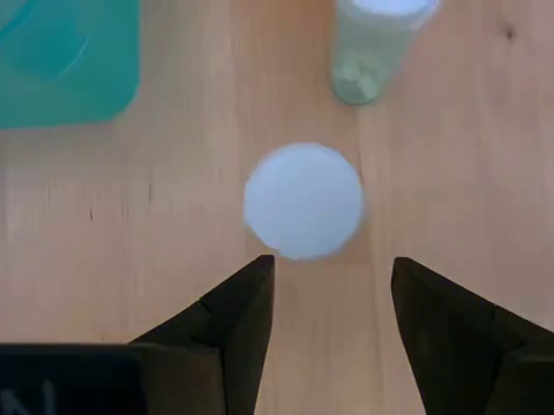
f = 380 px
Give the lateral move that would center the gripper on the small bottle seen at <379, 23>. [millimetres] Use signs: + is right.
9
